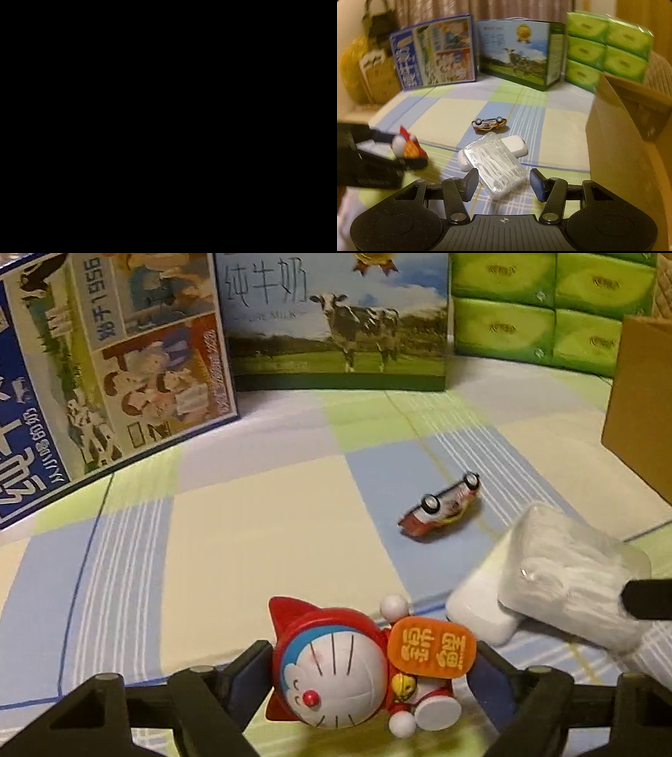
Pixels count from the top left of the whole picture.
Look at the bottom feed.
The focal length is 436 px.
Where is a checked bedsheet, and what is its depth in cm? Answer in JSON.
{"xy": [266, 523], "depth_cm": 29.8}
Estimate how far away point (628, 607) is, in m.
0.16
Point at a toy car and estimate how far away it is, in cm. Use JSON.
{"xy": [441, 511], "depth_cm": 26.5}
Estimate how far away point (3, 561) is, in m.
0.28
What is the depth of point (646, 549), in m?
0.26
